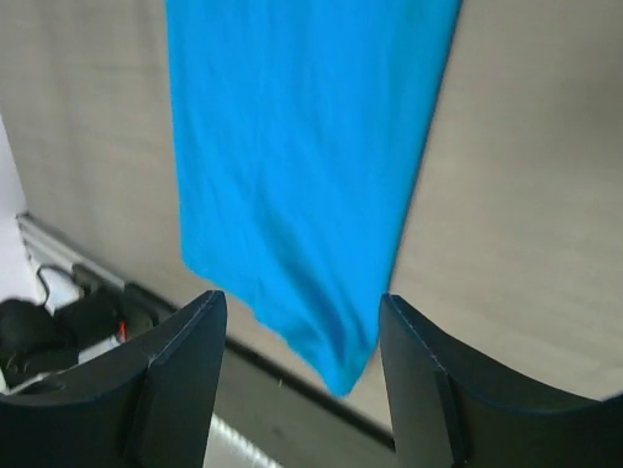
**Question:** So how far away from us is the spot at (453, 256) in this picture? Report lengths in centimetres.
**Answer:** roughly 26.0 cm

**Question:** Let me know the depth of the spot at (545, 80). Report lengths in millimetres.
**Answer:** roughly 201 mm

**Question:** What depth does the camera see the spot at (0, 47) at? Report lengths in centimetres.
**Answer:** roughly 58.7 cm

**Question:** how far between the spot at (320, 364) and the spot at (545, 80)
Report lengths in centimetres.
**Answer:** roughly 22.1 cm

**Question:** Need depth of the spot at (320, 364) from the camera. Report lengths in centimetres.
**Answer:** roughly 33.1 cm

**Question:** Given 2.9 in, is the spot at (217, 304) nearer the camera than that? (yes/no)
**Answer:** no

